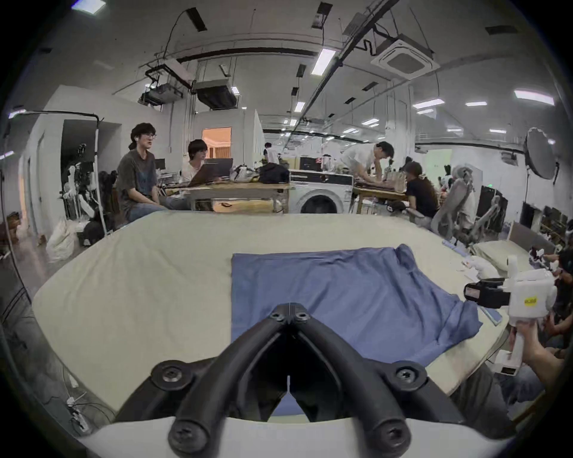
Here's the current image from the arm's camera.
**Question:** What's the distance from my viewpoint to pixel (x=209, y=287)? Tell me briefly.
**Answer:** Looks like 0.39 m.

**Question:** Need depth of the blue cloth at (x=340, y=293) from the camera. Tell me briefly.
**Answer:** I'd say 0.39 m.

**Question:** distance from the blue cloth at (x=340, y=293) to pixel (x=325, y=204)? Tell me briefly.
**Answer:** Close to 1.20 m.

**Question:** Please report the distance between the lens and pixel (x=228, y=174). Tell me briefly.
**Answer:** About 1.41 m from the camera.

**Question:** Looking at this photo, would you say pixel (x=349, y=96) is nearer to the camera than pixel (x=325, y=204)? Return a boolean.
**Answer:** false

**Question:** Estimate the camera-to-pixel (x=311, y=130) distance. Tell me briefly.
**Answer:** About 7.50 m from the camera.

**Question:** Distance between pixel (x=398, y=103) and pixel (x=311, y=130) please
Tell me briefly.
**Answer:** I'd say 4.35 m.

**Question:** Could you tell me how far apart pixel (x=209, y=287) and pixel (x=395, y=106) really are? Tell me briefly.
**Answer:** I'd say 7.72 m.

